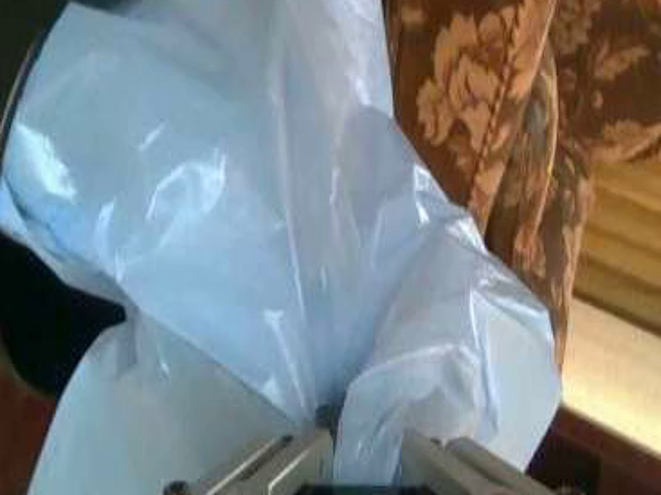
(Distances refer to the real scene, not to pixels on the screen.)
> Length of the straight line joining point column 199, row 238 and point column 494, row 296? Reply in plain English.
Straight-line distance, point column 199, row 238 to point column 494, row 296: 0.103 metres.
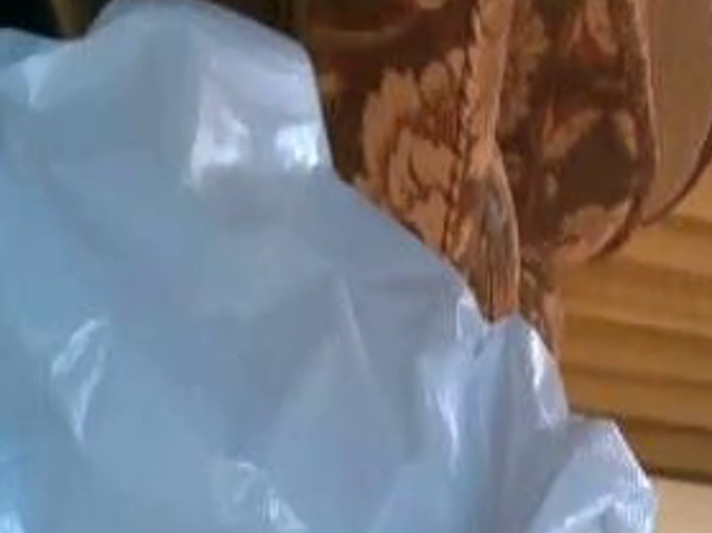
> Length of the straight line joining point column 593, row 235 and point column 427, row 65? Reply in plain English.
Straight-line distance, point column 593, row 235 to point column 427, row 65: 1.021 metres.
